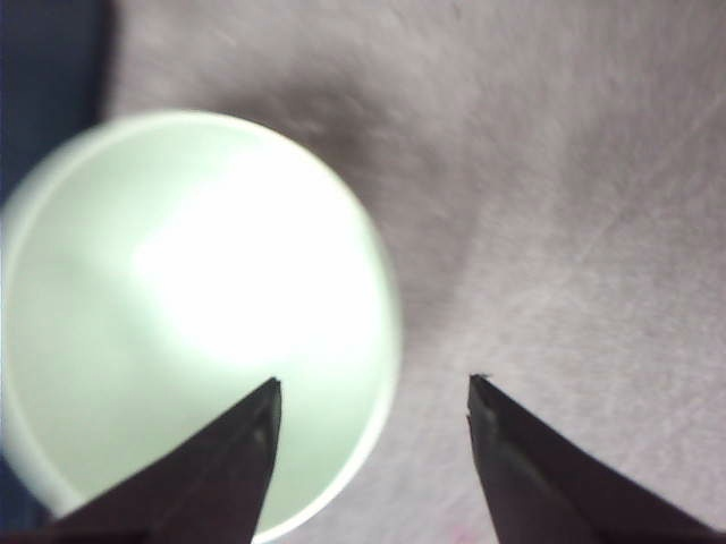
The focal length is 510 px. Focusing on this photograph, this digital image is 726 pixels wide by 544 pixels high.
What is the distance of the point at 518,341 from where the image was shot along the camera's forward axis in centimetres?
19.7

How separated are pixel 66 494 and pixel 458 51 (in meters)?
0.212

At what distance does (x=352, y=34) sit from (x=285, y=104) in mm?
38

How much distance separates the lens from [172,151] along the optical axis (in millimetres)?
177

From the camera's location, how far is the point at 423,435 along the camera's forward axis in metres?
0.204

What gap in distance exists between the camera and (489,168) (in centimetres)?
19.5

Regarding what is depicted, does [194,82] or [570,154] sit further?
[194,82]

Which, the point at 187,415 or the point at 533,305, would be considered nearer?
the point at 533,305

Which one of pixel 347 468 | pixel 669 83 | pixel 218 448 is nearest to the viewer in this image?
pixel 218 448

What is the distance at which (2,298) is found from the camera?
17.9 cm

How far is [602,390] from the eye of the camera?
19.3cm

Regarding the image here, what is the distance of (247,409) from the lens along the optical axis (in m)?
0.106

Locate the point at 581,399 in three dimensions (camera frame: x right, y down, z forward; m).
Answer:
(0.079, 0.049, 0.194)

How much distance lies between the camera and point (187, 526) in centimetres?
7.4

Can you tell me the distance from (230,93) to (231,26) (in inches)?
1.05

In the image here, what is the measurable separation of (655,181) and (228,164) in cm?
15.3

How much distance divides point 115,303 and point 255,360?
6.4 cm

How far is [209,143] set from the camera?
171mm

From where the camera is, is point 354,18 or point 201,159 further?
point 354,18

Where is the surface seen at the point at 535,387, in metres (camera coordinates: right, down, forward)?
(0.062, 0.045, 0.197)

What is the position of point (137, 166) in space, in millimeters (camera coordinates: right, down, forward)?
(-82, -37, 181)

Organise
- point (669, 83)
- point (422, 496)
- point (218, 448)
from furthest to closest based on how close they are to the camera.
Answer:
point (422, 496)
point (669, 83)
point (218, 448)

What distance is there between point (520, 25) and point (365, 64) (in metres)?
0.059
